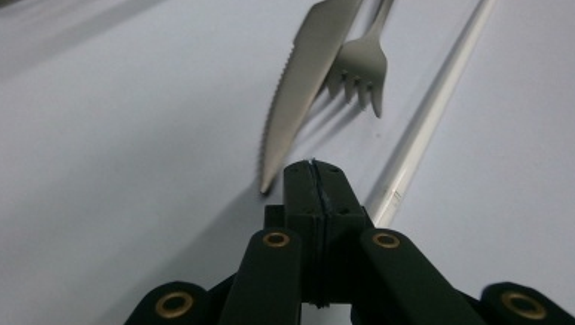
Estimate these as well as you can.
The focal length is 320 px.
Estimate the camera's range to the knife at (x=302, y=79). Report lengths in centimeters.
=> 13.0 cm.
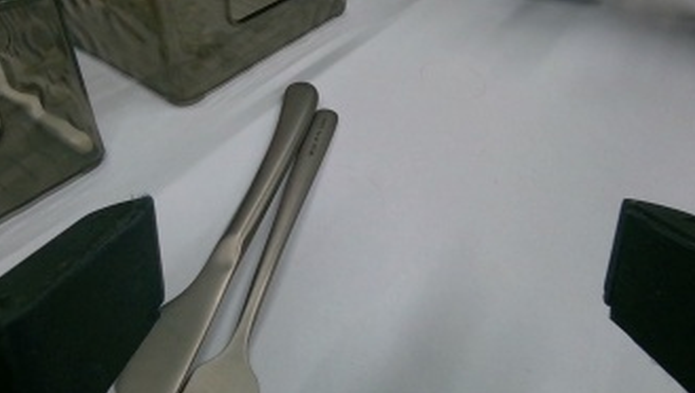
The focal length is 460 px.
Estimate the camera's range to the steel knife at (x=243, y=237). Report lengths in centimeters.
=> 17.5 cm.
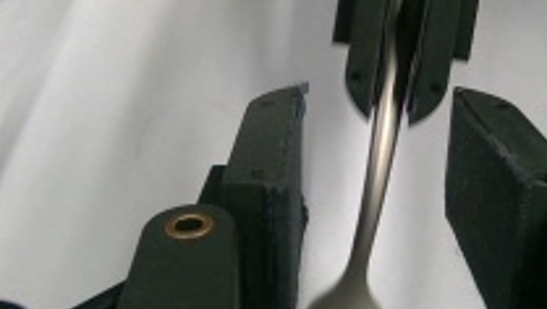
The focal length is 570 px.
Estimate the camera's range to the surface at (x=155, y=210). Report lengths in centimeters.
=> 20.1 cm.
